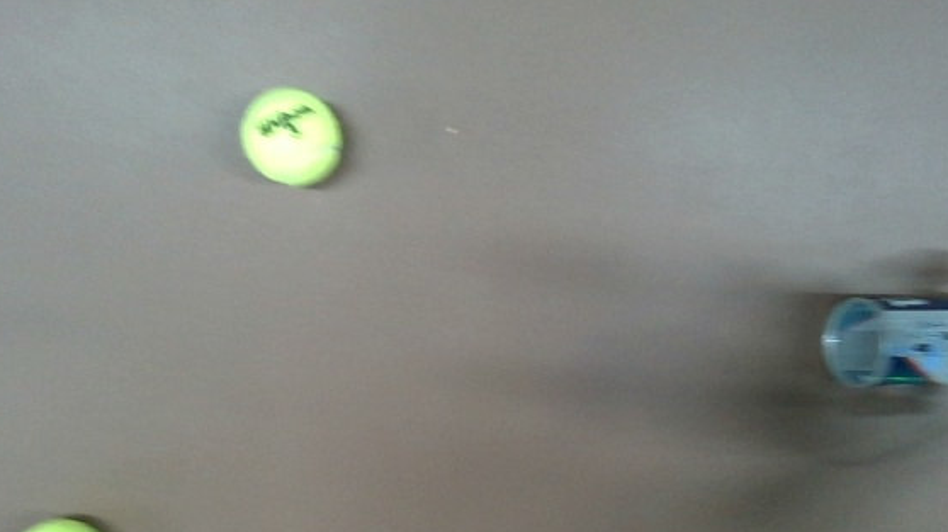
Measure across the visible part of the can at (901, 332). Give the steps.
Actual size ≈ 7.3 cm
Opposite edges: (901, 296), (901, 384)
Size in pixels = 384 − 296 = 88 px
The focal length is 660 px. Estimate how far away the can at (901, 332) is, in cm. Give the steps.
Distance = focal length × actual size / size in pixels = 660 × 7.3 / 88 = 54.8 cm
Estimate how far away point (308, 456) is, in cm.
59.6
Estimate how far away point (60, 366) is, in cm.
56.0
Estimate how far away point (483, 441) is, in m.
0.602
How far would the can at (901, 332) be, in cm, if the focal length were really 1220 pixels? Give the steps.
Distance = focal length × actual size / size in pixels = 1220 × 7.3 / 88 = 101.2 cm
